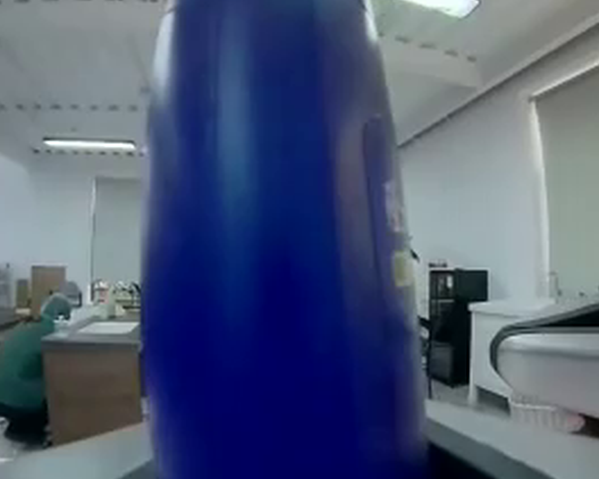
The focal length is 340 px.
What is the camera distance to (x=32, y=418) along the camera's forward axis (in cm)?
154.1

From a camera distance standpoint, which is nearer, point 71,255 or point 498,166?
point 498,166

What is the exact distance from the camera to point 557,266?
2.309m

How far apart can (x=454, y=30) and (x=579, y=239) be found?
1884 mm

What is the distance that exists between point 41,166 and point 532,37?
609.0cm

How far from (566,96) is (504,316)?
184.0 cm

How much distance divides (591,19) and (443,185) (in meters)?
2.198

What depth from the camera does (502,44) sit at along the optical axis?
2277mm

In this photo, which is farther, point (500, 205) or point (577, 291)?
point (500, 205)

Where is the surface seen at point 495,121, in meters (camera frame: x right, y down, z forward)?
(1.828, -1.113, 2.804)

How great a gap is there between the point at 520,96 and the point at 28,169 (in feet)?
20.421

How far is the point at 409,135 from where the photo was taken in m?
3.925

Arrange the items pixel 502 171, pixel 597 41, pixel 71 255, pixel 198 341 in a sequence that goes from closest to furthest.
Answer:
1. pixel 198 341
2. pixel 597 41
3. pixel 502 171
4. pixel 71 255

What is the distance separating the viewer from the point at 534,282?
2.438m

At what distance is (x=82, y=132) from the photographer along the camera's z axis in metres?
3.948

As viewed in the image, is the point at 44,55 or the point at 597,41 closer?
the point at 597,41

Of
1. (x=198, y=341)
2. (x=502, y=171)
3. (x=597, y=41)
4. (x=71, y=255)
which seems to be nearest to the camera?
(x=198, y=341)

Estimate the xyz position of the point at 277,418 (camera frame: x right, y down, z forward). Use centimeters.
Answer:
(-0.4, 3.0, 5.3)

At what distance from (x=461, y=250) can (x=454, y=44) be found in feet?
6.503

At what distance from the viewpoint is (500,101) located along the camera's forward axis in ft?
8.940

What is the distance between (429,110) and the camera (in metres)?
3.481

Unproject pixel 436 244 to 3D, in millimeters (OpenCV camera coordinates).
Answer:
(1533, 56, 3642)

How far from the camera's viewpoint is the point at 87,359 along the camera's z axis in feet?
4.693
